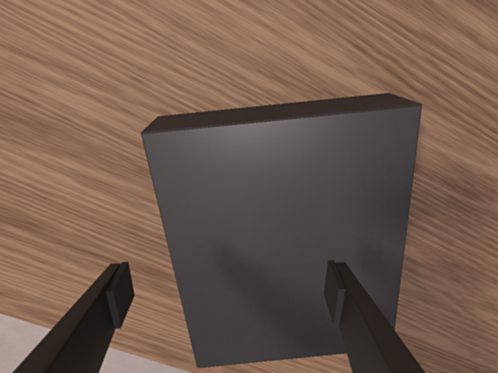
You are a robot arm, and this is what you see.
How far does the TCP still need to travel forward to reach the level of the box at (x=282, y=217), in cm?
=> About 5.5 cm along the axis.
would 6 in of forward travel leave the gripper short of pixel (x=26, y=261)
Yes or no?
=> No.
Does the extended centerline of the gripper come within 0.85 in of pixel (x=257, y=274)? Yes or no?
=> No.
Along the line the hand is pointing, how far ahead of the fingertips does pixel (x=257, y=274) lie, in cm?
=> About 5.5 cm.
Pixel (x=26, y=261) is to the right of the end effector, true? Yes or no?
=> No.
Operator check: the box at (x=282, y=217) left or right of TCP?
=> Right!
